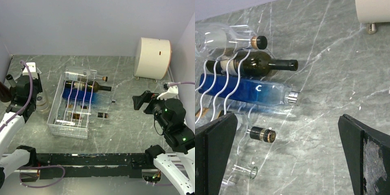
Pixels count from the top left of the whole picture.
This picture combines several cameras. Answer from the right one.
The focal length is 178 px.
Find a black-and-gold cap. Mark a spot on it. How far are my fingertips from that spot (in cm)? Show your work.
Where the fingertips would meet: at (287, 118), depth: about 14.9 cm
Black-and-gold cap: at (263, 134), depth: about 40.0 cm
Ahead = object depth - fingertip depth = 40.0 - 14.9 = 25.1 cm
Right of the fingertips: about -6.4 cm
Down from the fingertips: about 6.7 cm
Total distance = sqrt(ahead^2 + right^2 + down^2) = sqrt(25.1^2 + (-6.4)^2 + 6.7^2) = 26.8 cm
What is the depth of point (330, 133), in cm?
40.4
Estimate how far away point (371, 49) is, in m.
0.446
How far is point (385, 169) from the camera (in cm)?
7.4
